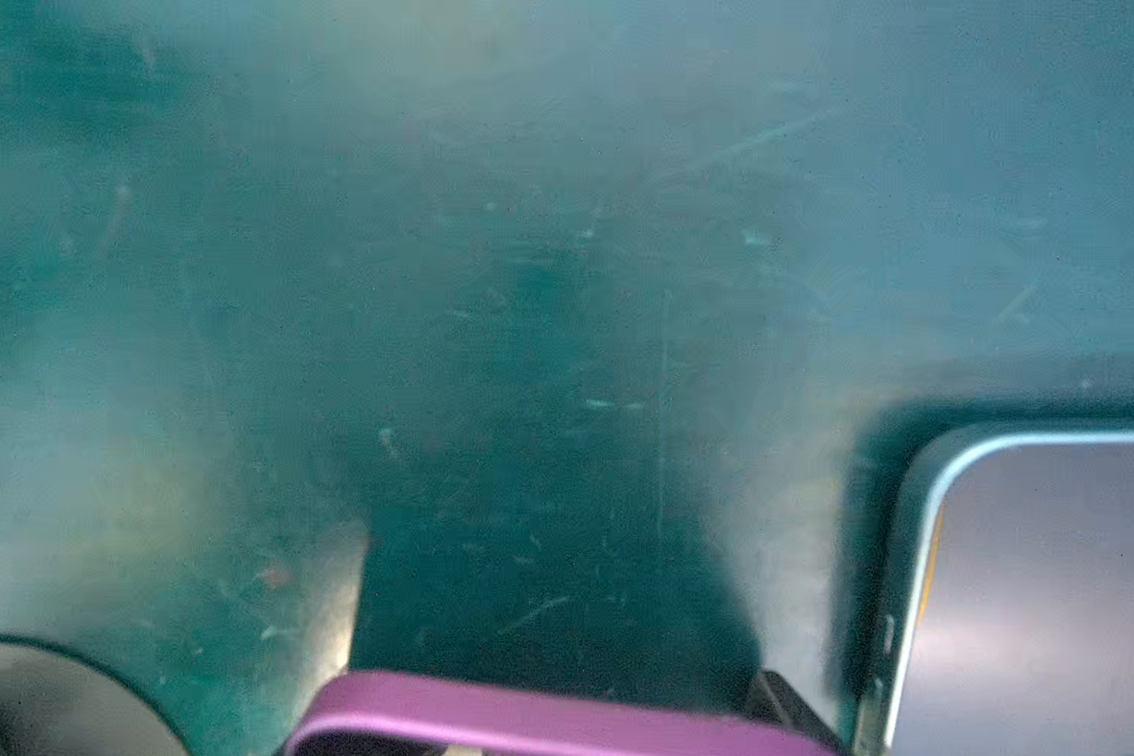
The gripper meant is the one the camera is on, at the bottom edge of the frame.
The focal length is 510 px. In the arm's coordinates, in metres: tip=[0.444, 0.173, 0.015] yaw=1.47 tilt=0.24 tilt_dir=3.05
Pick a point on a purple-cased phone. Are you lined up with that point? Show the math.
Purple-cased phone: at (724, 755)
Where the gripper would land: (538, 699)
Error right in the image ≈ 0.022 m
Error up in the image ≈ 0.021 m (measured parallel to the ground, though from here the point appears below the landing spot)
Image right, in the arm's axes = (cos(yaw), sin(yaw)) = (cos(1.47), sin(1.47)) = (0.101, 0.995)
Image up, in the arm's axes = (-sin(yaw), cos(yaw)) = (-0.995, 0.101)
Move = error right × image right + error up × image up = 0.022 × (0.101, 0.995) + 0.021 × (-0.995, 0.101) = (-0.019, 0.024) m
Goal = tip + move = (0.444, 0.173) + (-0.019, 0.024) = (0.425, 0.197) m
Distance to move = √((-0.019)² + 0.024²) = 0.031 m
Lined up (within 0.02 m)? 0.031 ≥ 0.02, so no
